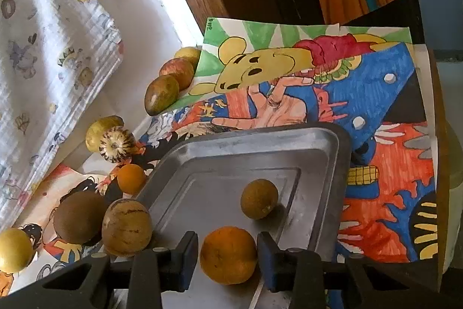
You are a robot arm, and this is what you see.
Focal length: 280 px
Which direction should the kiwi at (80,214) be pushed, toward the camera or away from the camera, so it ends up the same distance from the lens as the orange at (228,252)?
toward the camera
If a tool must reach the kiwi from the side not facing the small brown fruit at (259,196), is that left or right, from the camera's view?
left
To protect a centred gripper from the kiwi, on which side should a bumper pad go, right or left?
left
